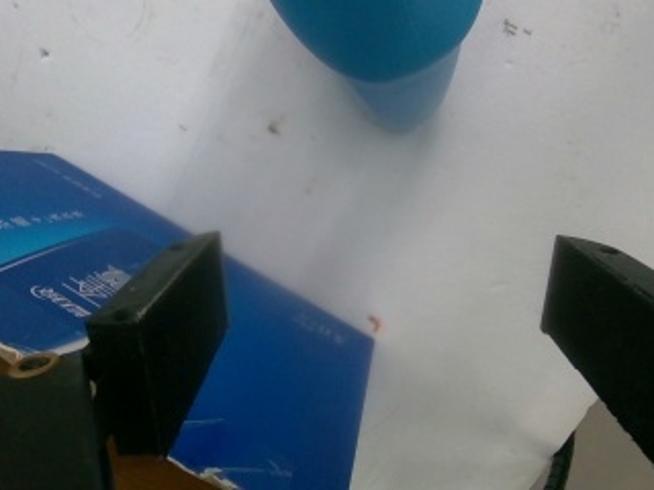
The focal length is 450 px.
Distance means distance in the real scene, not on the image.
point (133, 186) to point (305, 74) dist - 5.2 in
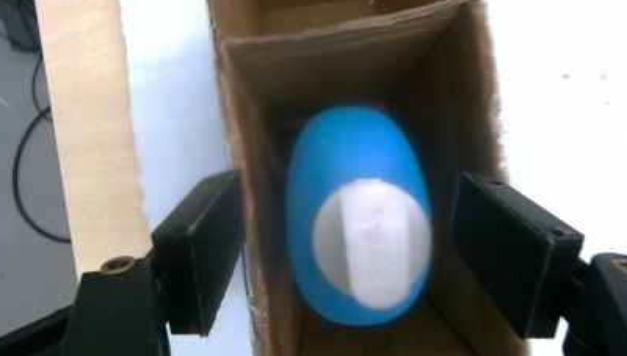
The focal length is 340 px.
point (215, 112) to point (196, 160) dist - 1.8 in
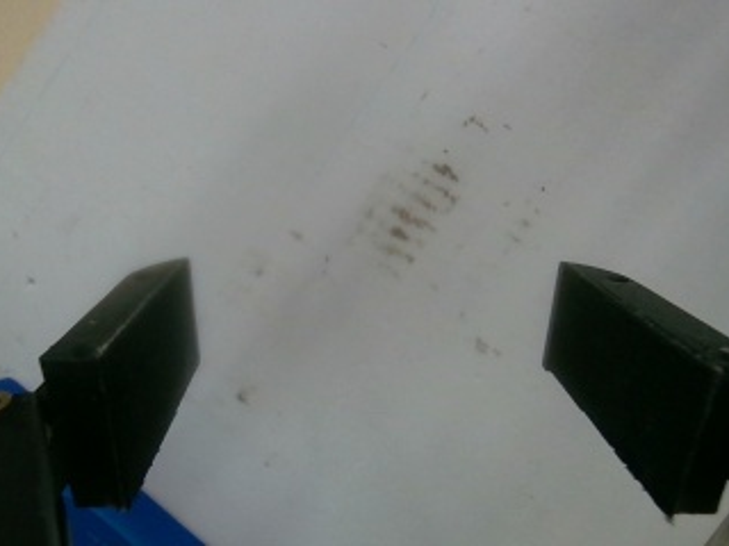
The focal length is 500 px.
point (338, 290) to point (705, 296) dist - 8.1 in
